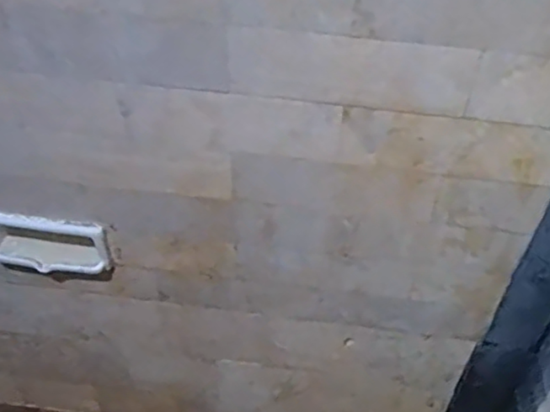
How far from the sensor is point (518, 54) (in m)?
0.706

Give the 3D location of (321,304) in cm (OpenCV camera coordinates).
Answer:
(8.3, 17.7, 110.1)

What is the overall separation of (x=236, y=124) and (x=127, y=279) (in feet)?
1.422

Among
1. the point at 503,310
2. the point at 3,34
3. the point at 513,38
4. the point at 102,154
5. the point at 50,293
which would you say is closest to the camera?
the point at 513,38

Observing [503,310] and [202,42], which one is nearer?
[202,42]

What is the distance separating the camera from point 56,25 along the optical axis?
0.757 m

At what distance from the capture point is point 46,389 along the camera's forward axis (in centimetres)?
149.1

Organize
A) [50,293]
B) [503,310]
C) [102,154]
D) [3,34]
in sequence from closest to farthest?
[3,34]
[102,154]
[503,310]
[50,293]

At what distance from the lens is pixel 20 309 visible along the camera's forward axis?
124.7 cm

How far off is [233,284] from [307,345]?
23.3 cm

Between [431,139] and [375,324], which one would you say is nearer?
[431,139]

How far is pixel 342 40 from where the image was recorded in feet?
2.355

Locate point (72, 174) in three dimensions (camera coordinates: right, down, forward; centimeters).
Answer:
(-31.0, -4.8, 95.5)

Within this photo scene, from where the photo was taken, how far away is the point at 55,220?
1027mm

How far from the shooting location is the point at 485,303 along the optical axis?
1032mm

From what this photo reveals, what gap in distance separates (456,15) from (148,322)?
0.847m

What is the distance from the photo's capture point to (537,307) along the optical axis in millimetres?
1013

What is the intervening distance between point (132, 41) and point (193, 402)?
97.3 centimetres

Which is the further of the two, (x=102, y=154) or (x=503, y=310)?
(x=503, y=310)

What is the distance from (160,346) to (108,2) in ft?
2.591

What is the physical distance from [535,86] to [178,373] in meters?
0.986

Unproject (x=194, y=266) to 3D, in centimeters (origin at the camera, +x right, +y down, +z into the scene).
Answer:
(-13.7, 10.3, 106.2)

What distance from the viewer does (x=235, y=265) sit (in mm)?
1043
